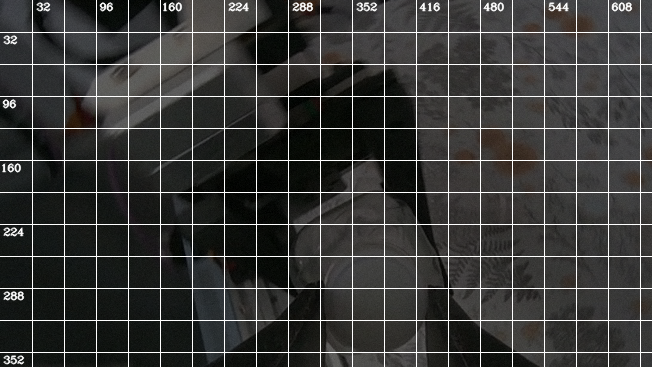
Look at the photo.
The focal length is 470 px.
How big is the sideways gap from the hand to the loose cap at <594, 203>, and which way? 0.21 m to the right
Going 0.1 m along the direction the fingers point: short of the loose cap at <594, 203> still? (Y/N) Y
